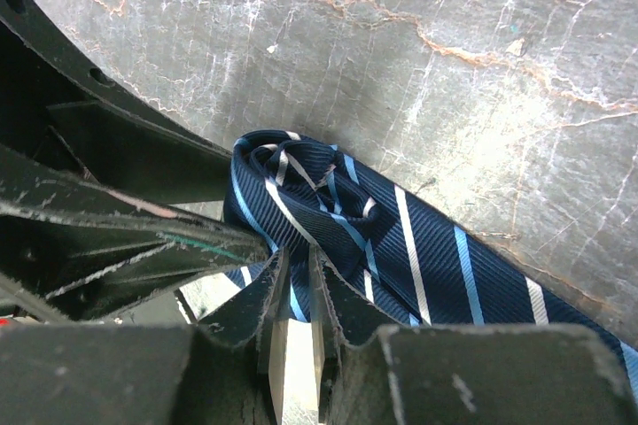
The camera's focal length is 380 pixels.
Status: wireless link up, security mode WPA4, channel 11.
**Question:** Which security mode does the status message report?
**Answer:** WPA4

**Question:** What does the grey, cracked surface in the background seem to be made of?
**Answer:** Stone or concrete

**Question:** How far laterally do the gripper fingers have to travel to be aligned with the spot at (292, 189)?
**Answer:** Left: 2 millimeters

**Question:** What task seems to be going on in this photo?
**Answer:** Rolling up a striped necktie

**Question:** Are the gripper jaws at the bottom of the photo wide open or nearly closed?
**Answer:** Nearly closed

